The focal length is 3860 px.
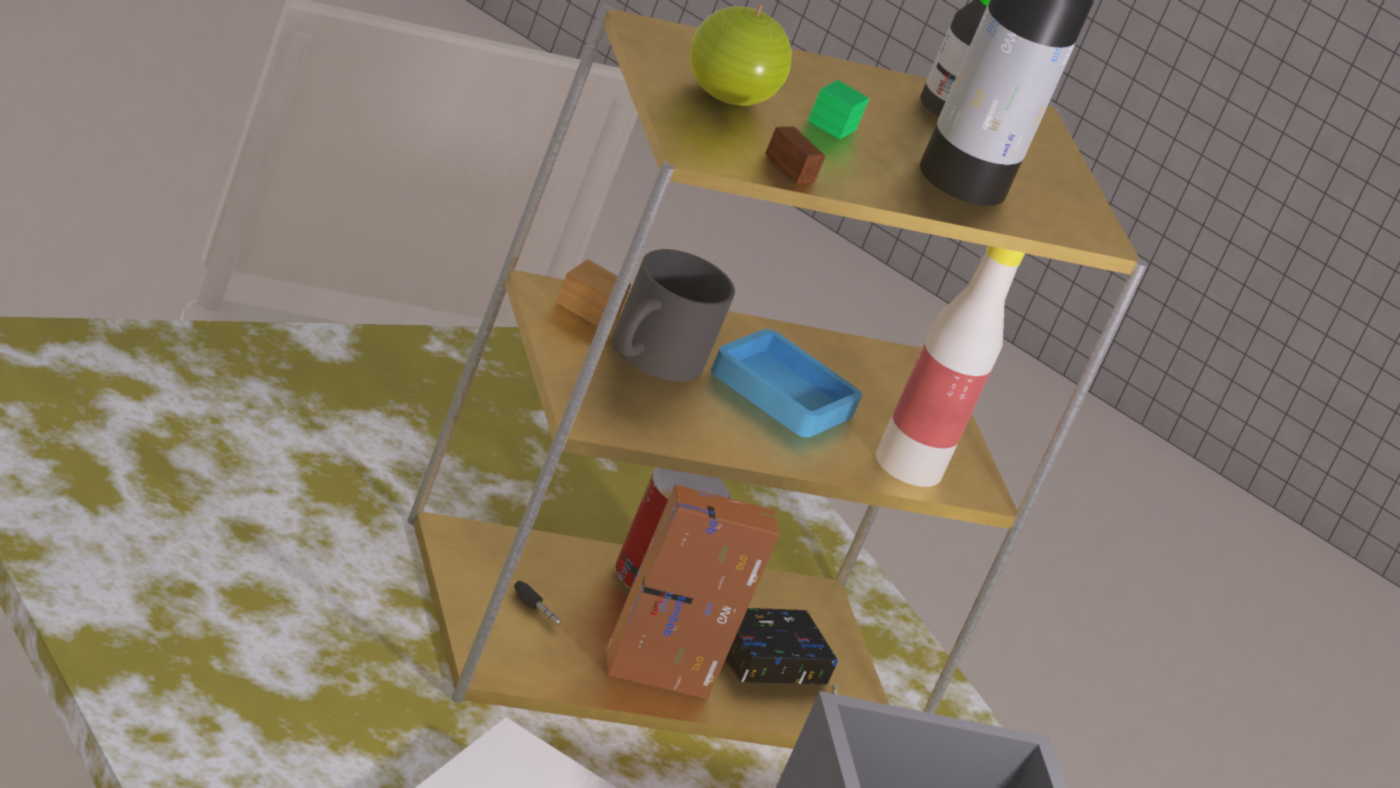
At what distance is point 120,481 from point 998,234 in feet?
2.649

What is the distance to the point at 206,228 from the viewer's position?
5420 mm

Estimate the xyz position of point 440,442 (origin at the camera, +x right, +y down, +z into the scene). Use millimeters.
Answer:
(-228, 43, 3392)

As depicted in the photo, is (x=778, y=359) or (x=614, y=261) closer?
(x=778, y=359)

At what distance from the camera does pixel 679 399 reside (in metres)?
3.222

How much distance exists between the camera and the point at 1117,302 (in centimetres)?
314.5

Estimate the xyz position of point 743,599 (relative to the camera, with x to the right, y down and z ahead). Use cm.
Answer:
(3.7, 17.5, 328.8)

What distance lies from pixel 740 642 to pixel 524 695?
0.231 meters

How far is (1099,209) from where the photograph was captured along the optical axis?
3185 mm

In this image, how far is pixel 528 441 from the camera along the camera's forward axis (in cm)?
362.2

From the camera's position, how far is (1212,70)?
5.673 metres

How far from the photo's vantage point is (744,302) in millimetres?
5788

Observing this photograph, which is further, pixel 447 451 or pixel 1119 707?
pixel 1119 707

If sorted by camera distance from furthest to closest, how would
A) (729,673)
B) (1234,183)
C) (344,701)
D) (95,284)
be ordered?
(1234,183) > (95,284) > (729,673) > (344,701)

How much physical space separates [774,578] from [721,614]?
257 millimetres

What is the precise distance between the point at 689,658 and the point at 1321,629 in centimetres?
242.7

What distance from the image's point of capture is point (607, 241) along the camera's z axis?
579.9 centimetres
